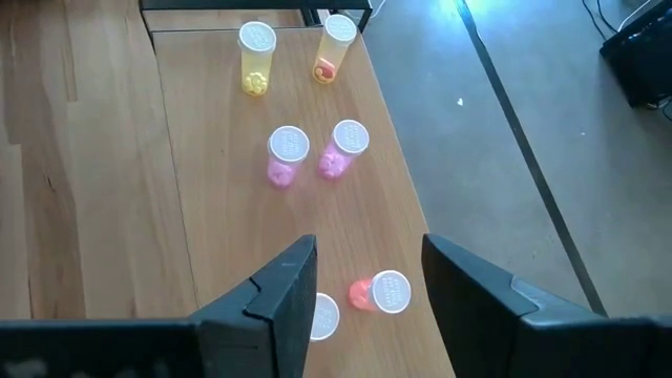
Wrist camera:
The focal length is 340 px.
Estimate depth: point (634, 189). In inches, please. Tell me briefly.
The camera sees point (634, 189) at a depth of 72.5 inches.

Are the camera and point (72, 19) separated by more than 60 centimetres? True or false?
false

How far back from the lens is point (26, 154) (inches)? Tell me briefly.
Looking through the camera, point (26, 154) is about 14.3 inches away.

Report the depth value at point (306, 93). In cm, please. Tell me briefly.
Point (306, 93) is at a depth of 31.1 centimetres.

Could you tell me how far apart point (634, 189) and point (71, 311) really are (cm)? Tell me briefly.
In the real scene, point (634, 189) and point (71, 311) are separated by 239.7 centimetres, point to point.

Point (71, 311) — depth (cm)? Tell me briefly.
The camera is separated from point (71, 311) by 33.2 centimetres.

